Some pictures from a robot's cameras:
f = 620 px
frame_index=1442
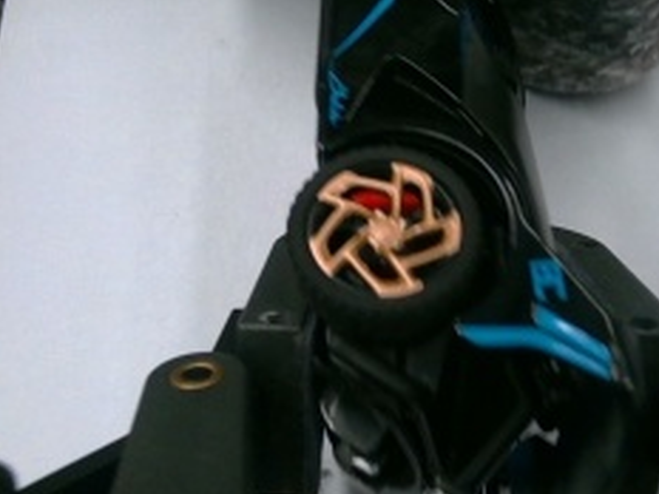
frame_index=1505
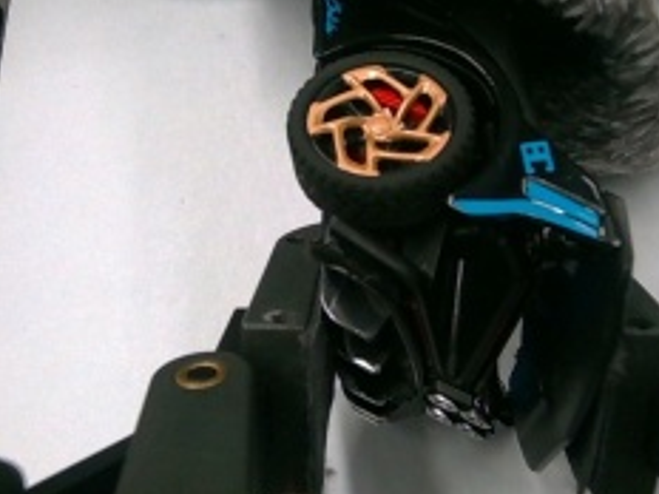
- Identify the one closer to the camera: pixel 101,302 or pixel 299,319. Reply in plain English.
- Closer: pixel 299,319
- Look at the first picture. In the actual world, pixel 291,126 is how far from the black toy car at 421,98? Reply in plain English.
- They're about 9.9 centimeters apart.
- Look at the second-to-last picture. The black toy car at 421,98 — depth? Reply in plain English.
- Maybe 6.7 centimeters.
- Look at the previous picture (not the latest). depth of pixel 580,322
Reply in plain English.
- Around 6.3 centimeters.
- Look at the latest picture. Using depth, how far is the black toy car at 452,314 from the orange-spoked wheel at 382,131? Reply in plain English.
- They're about 2.1 centimeters apart.
